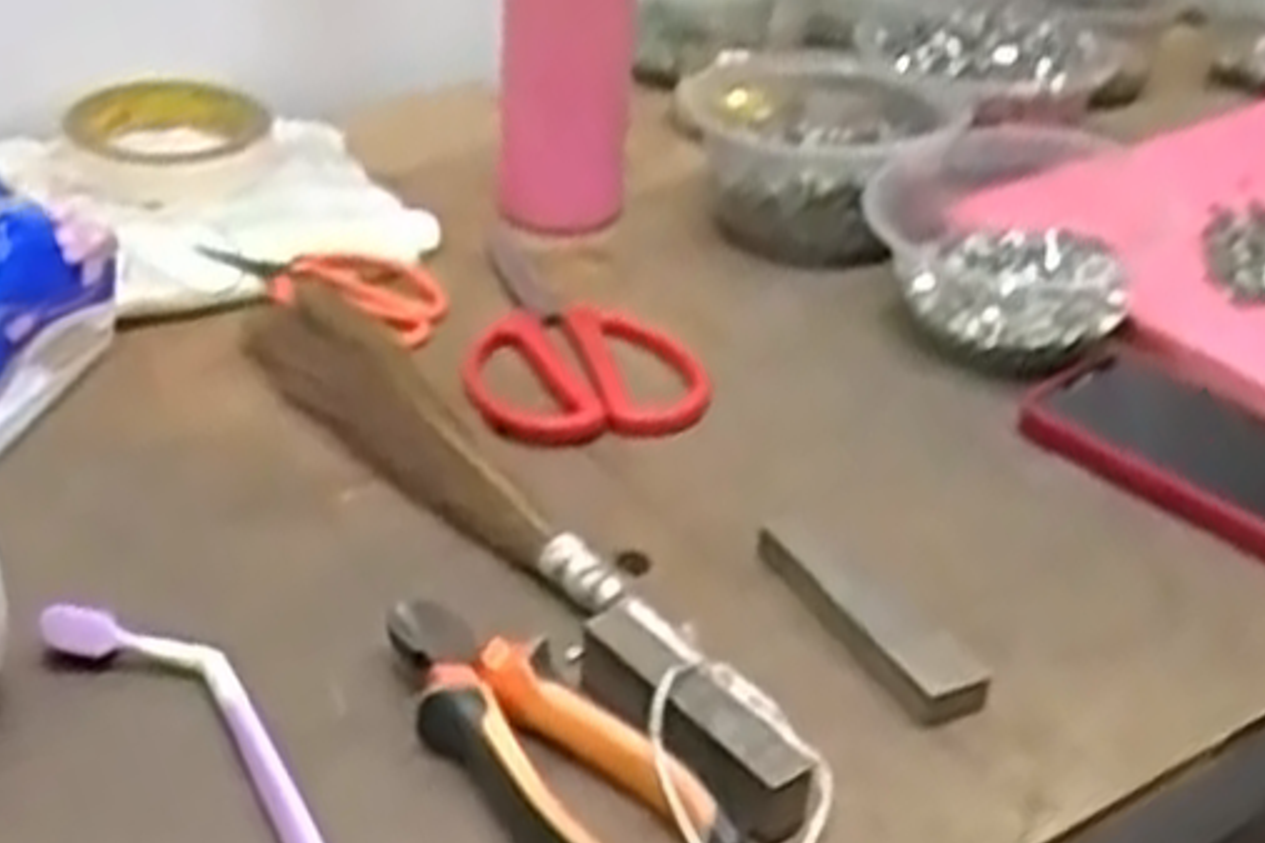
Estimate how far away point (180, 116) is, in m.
0.877
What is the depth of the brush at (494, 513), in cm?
66.9
